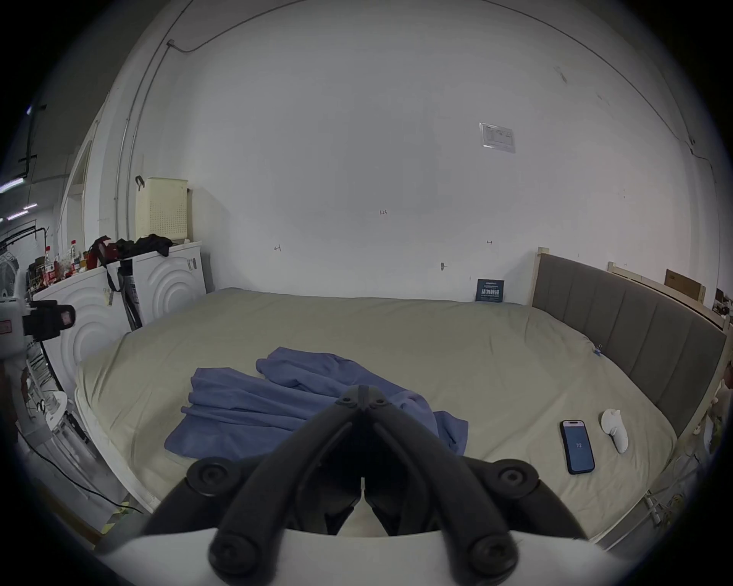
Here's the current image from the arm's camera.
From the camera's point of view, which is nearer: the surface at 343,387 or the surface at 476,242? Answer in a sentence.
The surface at 343,387 sits closer.
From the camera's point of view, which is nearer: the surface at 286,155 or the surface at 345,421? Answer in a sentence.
The surface at 345,421 sits closer.
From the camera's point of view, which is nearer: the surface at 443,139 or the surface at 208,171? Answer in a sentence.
The surface at 443,139 sits closer.
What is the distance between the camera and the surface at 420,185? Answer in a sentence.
I'd estimate 104.4cm.
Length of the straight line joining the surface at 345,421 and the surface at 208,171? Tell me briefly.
Looks like 182.9cm.
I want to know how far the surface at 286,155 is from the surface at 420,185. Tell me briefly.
81.1cm
